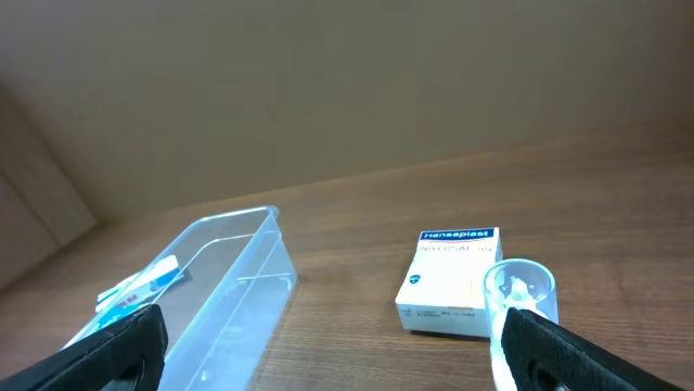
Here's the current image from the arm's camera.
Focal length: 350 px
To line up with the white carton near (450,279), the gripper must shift right.
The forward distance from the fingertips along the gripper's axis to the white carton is 171 mm.
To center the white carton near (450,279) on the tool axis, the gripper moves 90 mm right and 119 mm down.
